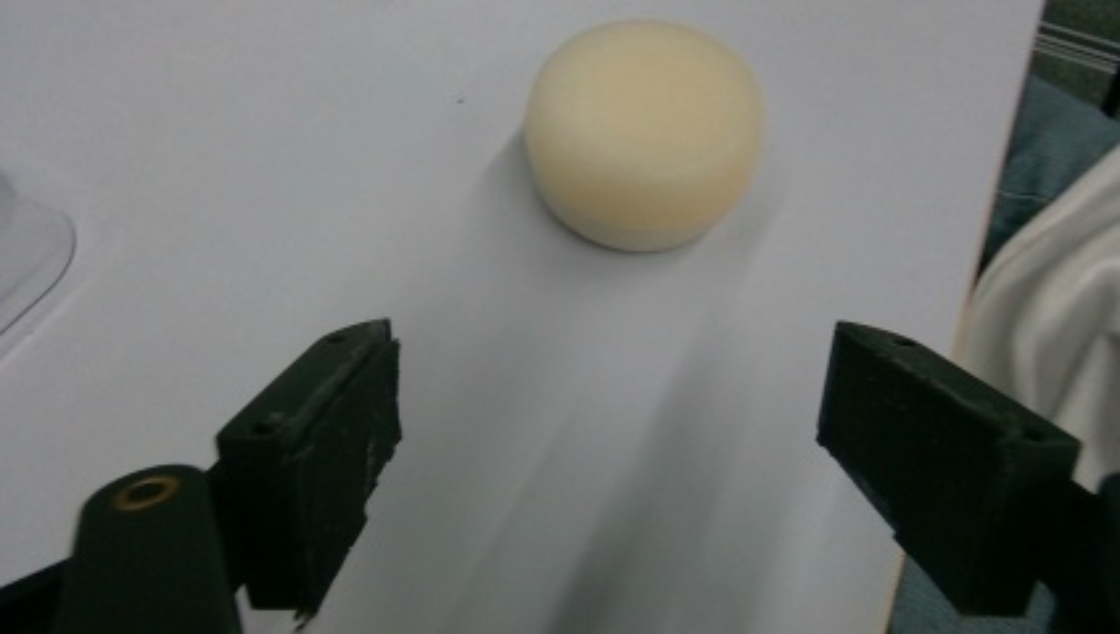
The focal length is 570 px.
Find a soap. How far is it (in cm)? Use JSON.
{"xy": [645, 130], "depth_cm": 14.6}
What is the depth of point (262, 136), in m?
0.20
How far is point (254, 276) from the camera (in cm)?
17.0
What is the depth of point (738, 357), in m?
0.16
